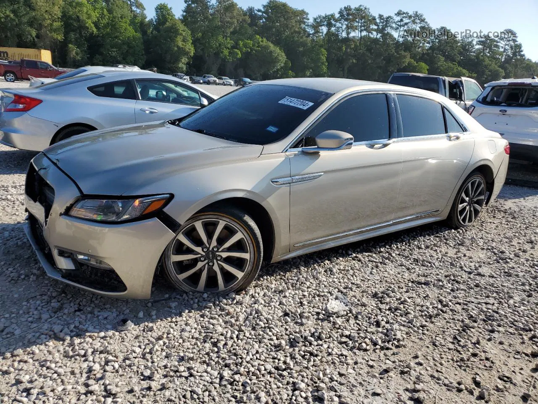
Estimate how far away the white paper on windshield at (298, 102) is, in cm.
405.1
